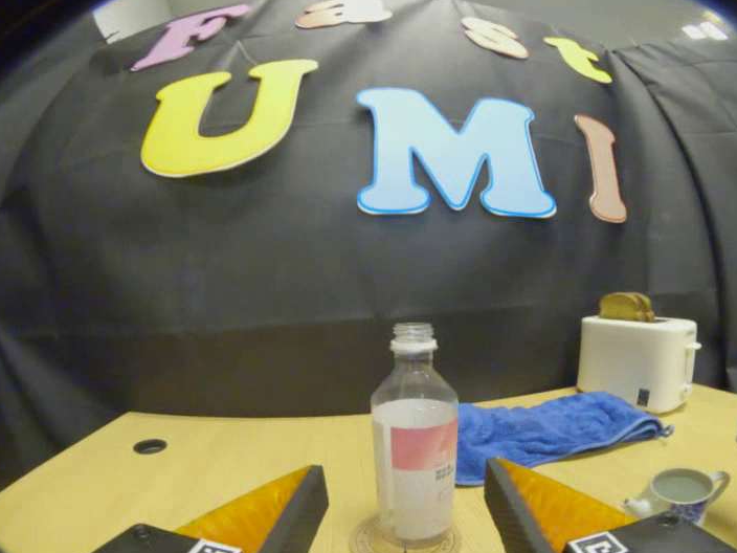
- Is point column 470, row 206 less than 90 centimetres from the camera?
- yes
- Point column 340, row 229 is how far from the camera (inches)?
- 21.1 inches.
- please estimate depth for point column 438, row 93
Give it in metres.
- 0.580 metres from the camera.
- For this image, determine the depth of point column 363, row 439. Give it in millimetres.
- It's 442 millimetres away.
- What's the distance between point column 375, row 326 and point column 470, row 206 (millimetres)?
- It's about 285 millimetres.
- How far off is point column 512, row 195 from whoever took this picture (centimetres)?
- Roughly 55.8 centimetres from the viewpoint.
